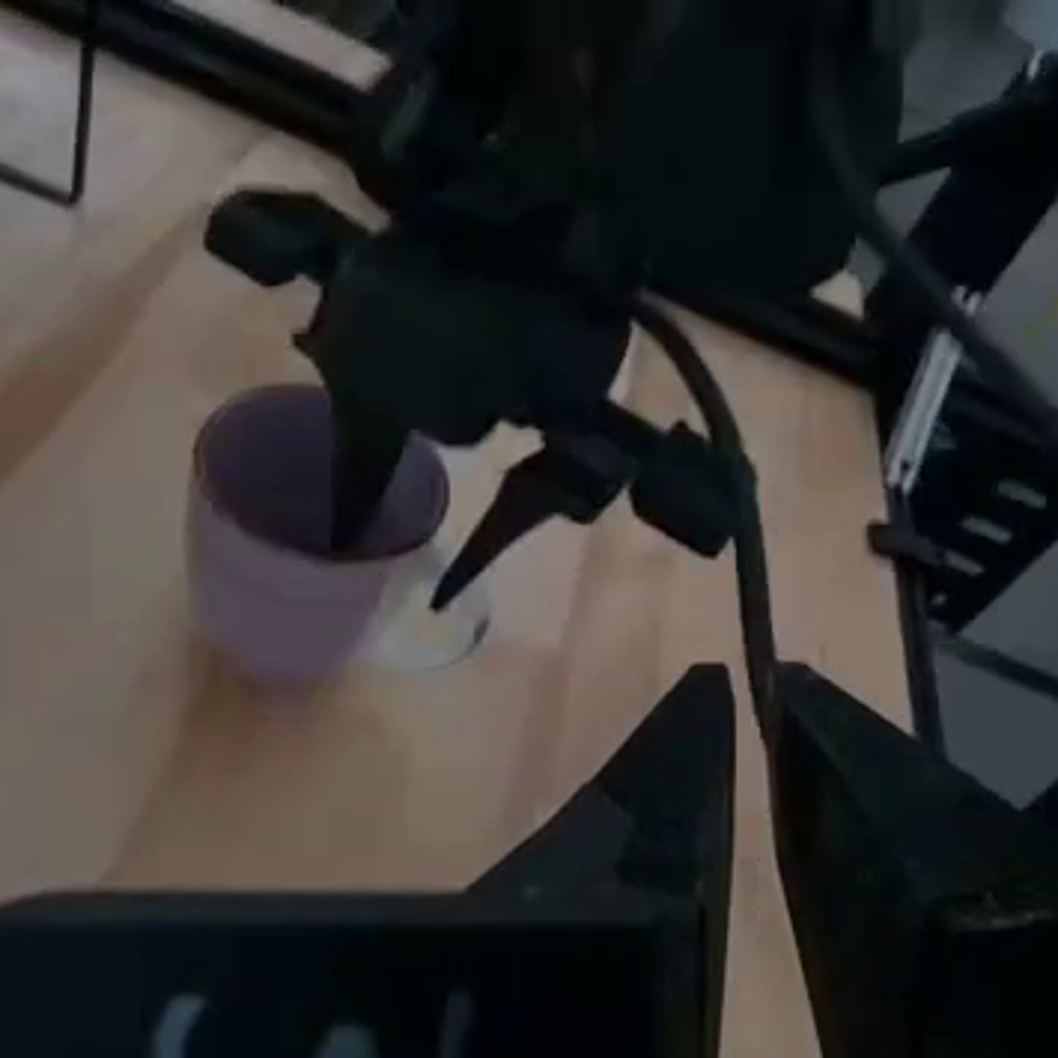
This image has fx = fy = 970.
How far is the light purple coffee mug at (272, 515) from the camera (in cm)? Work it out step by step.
Actual span ≈ 7.5 cm
Opposite edges: (196, 464), (383, 591)
Span in the image = sqrt((383 - 196)^2 + (591 - 464)^2) = 226 px
Depth = focal length * actual span / span in the image = 970 * 7.5 / 226 = 32.2 cm
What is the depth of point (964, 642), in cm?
204.8
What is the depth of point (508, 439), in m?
0.546
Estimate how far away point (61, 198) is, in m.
0.522
